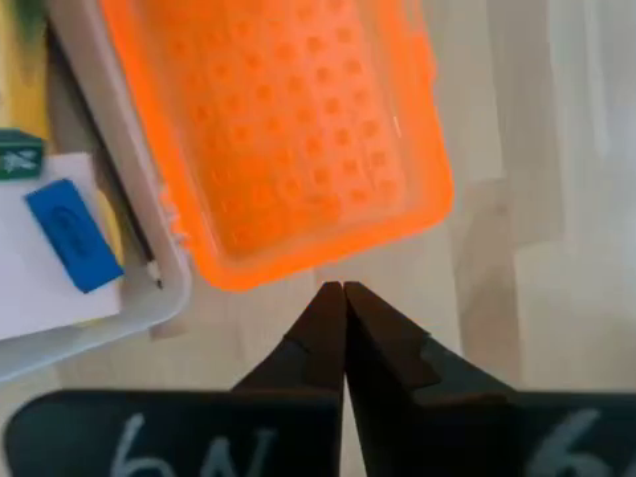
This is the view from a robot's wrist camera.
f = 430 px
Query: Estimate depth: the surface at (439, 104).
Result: 10.9 in
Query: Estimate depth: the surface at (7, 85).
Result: 6.3 in
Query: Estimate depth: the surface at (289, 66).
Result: 9.2 in
